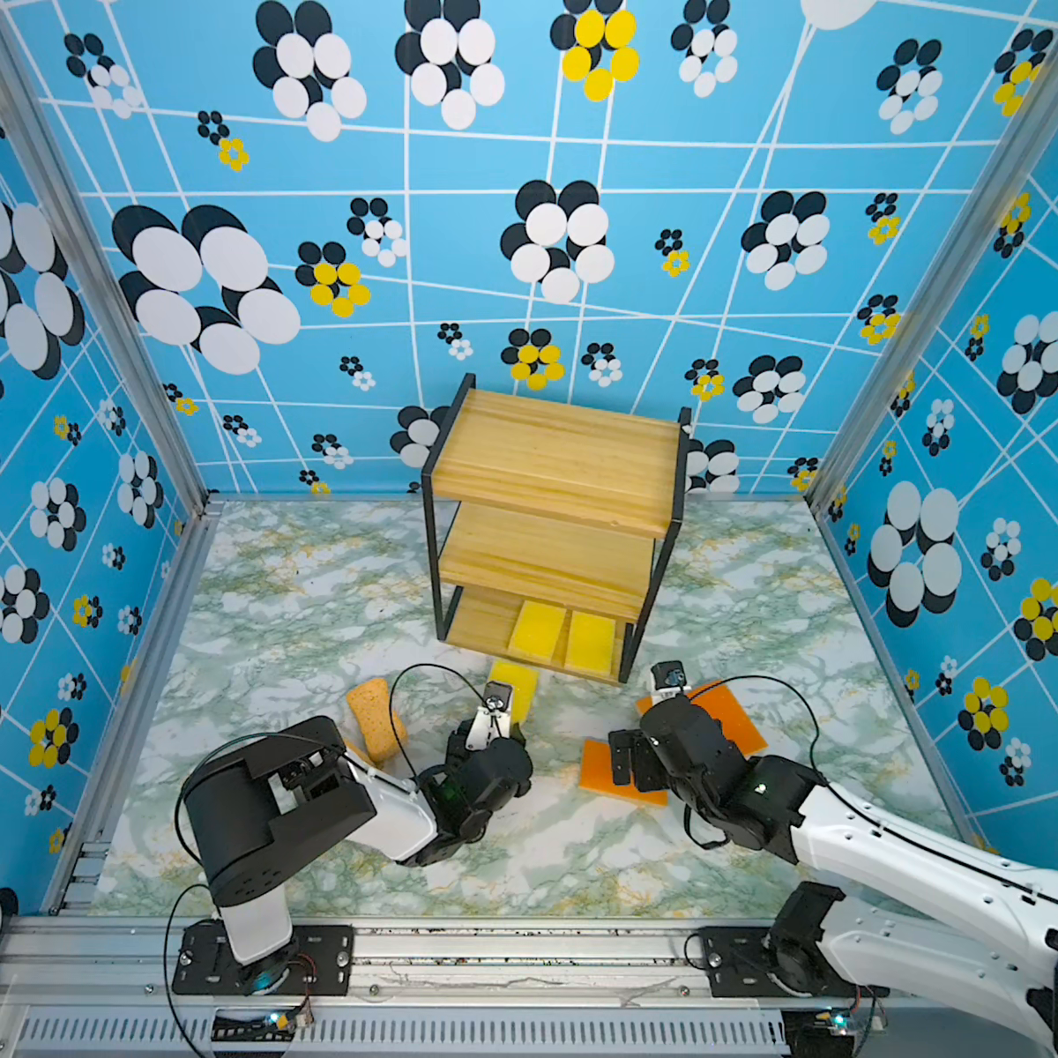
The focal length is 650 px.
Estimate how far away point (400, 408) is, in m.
1.129
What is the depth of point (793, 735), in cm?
93.1
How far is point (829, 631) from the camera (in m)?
1.042
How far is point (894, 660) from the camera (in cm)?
106.4
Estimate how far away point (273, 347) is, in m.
1.032
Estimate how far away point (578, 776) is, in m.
0.892
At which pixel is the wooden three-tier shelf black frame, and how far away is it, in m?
(530, 500), 0.755 m
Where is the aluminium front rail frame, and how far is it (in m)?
(426, 987), 0.739 m
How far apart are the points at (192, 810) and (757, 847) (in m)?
0.482
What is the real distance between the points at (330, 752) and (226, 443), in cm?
81.0
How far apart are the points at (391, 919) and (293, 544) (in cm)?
63.5
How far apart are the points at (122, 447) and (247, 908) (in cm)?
75.0
